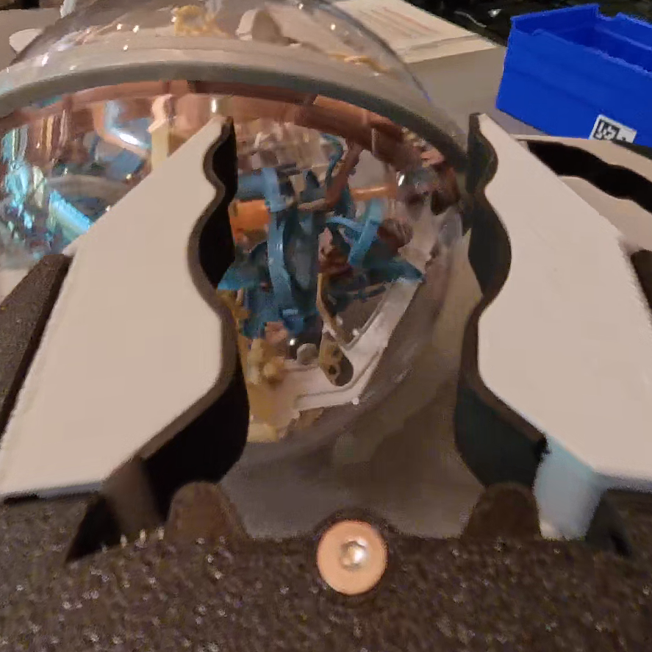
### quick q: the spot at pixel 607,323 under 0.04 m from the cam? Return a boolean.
false

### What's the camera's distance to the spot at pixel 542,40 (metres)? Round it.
The camera is 0.54 m from the spot at pixel 542,40.

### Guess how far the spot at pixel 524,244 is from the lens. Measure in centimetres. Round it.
Estimated at 9 cm.

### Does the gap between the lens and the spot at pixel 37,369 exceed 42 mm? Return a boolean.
true

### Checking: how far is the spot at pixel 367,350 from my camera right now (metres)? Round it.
0.20 m.

